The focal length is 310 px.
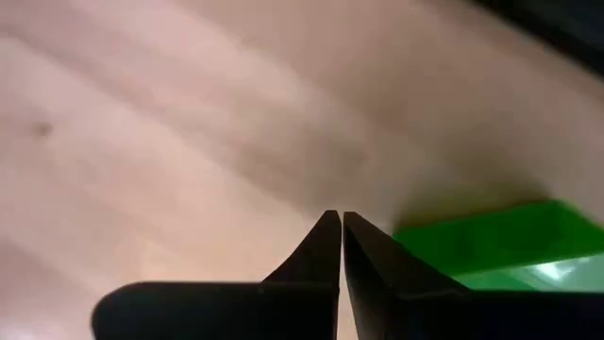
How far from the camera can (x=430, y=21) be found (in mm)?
106

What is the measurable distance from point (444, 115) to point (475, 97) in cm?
1.2

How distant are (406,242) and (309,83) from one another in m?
0.071

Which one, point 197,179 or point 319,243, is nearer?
point 319,243

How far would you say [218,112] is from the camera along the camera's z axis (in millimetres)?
123

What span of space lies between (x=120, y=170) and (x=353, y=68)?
10.9cm

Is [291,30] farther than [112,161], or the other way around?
[112,161]

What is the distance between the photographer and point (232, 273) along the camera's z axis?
0.138 metres

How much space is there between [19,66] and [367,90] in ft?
0.486

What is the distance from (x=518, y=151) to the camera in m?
0.111

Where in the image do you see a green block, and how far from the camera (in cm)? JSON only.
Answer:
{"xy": [491, 241], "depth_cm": 10.7}

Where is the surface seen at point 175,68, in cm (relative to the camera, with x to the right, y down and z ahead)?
(-5.2, -4.2, 12.2)

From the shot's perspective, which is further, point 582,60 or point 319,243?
point 582,60

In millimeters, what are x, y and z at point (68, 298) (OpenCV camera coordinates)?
(-120, 64, 154)

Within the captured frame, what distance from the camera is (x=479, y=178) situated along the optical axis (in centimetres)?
11.5

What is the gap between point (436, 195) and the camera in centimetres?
11.8

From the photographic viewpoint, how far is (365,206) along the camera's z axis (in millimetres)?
123

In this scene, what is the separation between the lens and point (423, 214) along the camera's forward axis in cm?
12.0
